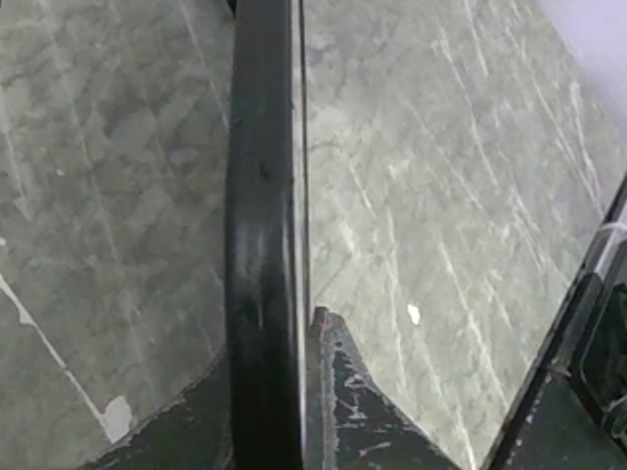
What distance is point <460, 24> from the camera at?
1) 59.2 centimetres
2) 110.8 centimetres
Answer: 1
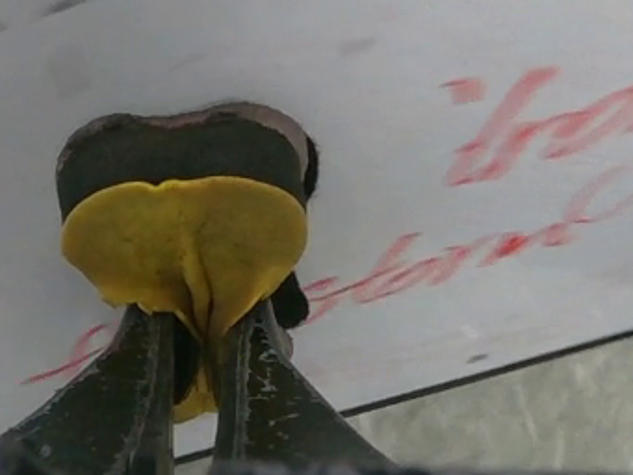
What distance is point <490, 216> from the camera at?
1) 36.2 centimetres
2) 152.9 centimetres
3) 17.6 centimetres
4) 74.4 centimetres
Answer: 3
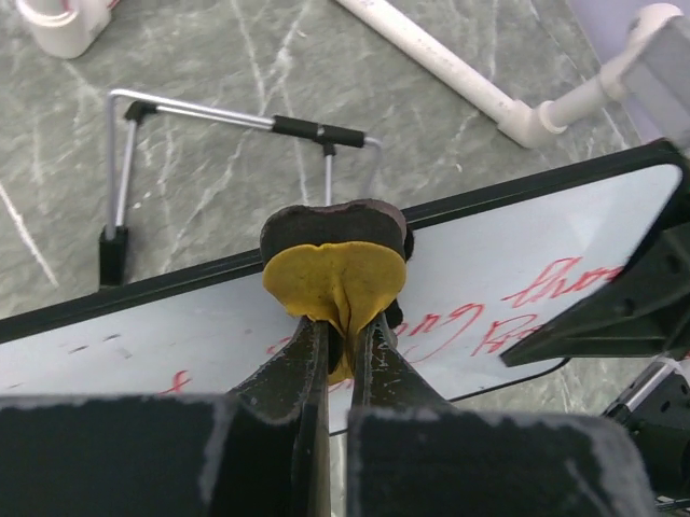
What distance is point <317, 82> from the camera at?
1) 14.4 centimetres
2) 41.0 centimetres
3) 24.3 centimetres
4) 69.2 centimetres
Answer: 2
